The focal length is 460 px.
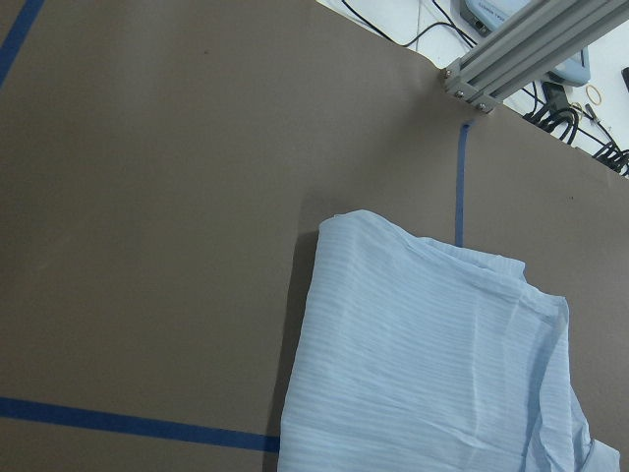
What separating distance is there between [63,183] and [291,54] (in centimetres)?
22.9

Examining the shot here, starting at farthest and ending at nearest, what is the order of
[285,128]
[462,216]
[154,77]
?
1. [462,216]
2. [285,128]
3. [154,77]

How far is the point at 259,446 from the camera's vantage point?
307mm

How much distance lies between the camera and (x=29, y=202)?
0.925ft

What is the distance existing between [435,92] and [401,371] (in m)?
0.30

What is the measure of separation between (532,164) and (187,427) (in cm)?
47.5

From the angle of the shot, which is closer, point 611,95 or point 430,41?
point 430,41

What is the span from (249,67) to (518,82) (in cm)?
28.2

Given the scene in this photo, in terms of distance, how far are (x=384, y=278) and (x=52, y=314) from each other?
0.25 m

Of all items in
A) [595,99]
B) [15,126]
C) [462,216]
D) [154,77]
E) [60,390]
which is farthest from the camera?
[595,99]

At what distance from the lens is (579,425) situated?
45.7cm

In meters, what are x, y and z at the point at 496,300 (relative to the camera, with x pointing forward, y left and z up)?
(0.452, -0.180, -0.061)

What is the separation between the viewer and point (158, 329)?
0.975 ft

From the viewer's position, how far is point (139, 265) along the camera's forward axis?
11.91 inches

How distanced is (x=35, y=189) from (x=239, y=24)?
22.1 cm

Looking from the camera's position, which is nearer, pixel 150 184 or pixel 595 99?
pixel 150 184

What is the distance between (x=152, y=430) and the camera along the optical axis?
27.9cm

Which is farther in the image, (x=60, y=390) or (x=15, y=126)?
(x=15, y=126)

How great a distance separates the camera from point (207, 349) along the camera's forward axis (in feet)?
1.01

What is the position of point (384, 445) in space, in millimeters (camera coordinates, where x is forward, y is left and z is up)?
(348, -53, -158)

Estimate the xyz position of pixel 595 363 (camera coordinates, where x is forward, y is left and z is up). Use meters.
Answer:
(0.501, -0.308, -0.137)

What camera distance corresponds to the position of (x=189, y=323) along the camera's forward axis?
30.8 centimetres

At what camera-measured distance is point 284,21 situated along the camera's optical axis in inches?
16.68
